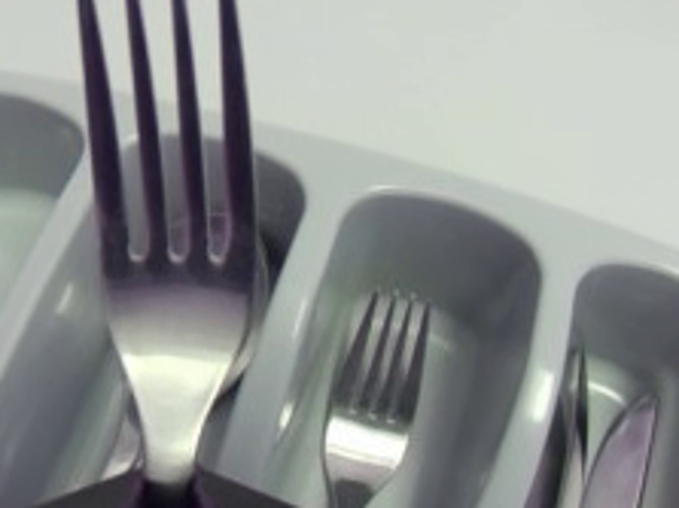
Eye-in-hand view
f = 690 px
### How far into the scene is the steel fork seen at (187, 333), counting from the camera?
Roughly 10.9 cm from the viewpoint.

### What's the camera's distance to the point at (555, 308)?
Roughly 17.1 cm from the viewpoint.

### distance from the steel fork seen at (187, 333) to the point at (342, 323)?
Close to 9.4 cm.

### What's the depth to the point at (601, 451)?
20.8 cm from the camera.

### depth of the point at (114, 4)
It's 30.7 cm away.

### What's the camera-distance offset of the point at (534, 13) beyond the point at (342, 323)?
Roughly 12.2 cm.

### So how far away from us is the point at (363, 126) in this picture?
The point at (363, 126) sits about 27.3 cm away.

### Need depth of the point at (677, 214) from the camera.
That's 26.5 cm.

